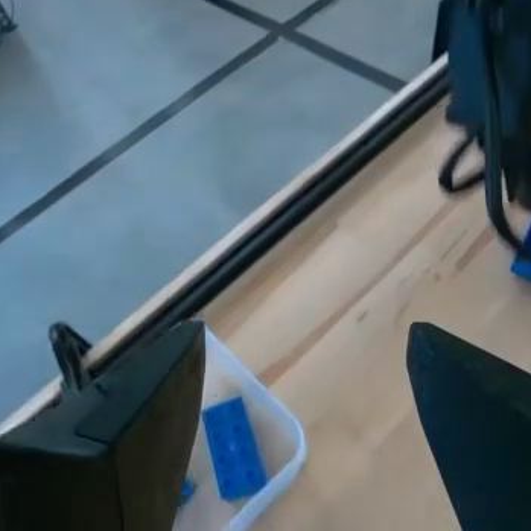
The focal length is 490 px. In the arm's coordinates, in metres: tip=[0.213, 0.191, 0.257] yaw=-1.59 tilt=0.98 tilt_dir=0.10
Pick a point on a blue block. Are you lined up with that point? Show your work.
Blue block: at (235, 446)
Where the gripper would land if lowered straight down: (362, 522)
Gap right in the picture ≈ -0.083 m
Gap up in the picture ≈ 0.047 m
Picture right, in the arm's axes = (cos(yaw), sin(yaw)) = (cos(-1.59), sin(-1.59)) = (-0.019, -1.000)
Picture up, in the arm's axes = (-sin(yaw), cos(yaw)) = (1.000, -0.019)
Move = gap right × picture right + gap up × picture up = -0.083 × (-0.019, -1.000) + 0.047 × (1.000, -0.019) = (0.049, 0.082) m
Goal = tip + move = (0.213, 0.191) + (0.049, 0.082) = (0.262, 0.273) m
Length of the move = √(0.049² + 0.082²) = 0.096 m
Lined up (within 0.02 m)? 0.096 ≥ 0.02, so no
